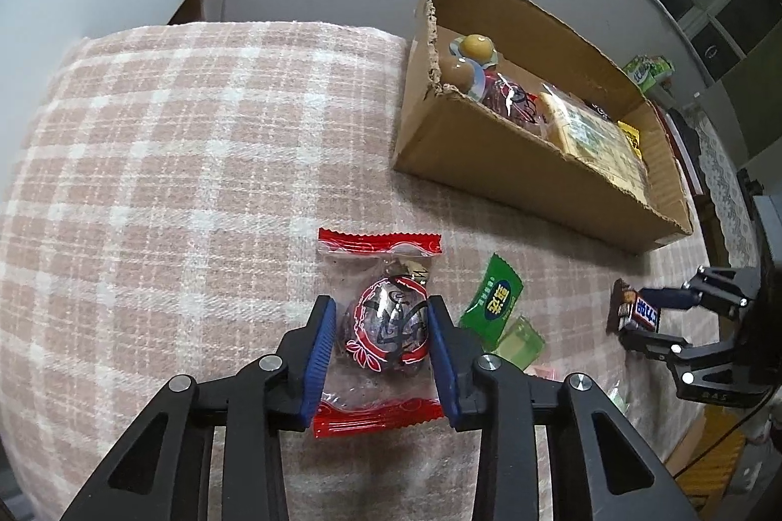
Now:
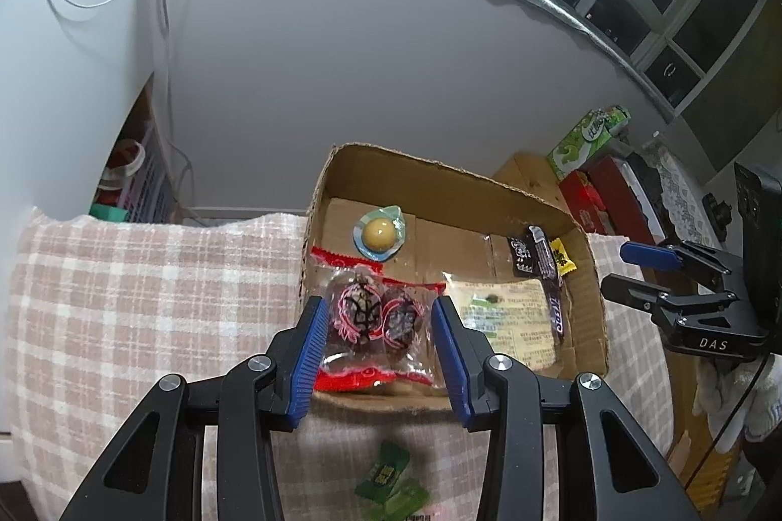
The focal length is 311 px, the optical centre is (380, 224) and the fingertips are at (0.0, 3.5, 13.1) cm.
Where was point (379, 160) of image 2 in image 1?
out of view
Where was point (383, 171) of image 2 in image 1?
out of view
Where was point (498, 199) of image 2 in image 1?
[579, 52]
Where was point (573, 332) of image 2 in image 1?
[651, 198]
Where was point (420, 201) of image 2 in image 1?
[509, 37]
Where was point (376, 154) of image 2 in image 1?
out of view
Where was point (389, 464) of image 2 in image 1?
[503, 284]
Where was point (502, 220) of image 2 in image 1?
[580, 79]
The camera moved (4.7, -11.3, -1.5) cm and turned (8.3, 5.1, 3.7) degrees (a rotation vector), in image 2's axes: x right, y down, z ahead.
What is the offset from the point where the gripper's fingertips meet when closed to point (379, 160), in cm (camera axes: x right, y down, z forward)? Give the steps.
Same point in image 1: out of view, so can't triangulate
Depth by eye: about 22.5 cm
Right of the camera = (x - centre x) * depth / focal length = (379 - 380) * 22.5 / 311 = -0.1 cm
Down from the camera = (y - centre y) * depth / focal length = (160 - 224) * 22.5 / 311 = -4.6 cm
Offset = (right, down, depth) - fingertips = (-0.1, -4.6, 22.5) - (0.0, 3.5, 13.1) = (-0.1, -8.1, 9.4) cm
Is that point where the fingertips would close? no
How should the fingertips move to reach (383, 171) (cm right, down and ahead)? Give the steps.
Same point in image 1: out of view, so can't triangulate
Depth by eye: about 23.4 cm
Right of the camera = (x - centre x) * depth / focal length = (383 - 380) * 23.4 / 311 = 0.2 cm
Down from the camera = (y - centre y) * depth / focal length = (171 - 224) * 23.4 / 311 = -4.0 cm
Offset = (right, down, depth) - fingertips = (0.2, -4.0, 23.4) - (0.0, 3.5, 13.1) = (0.2, -7.5, 10.3) cm
Is that point where the fingertips would close? no
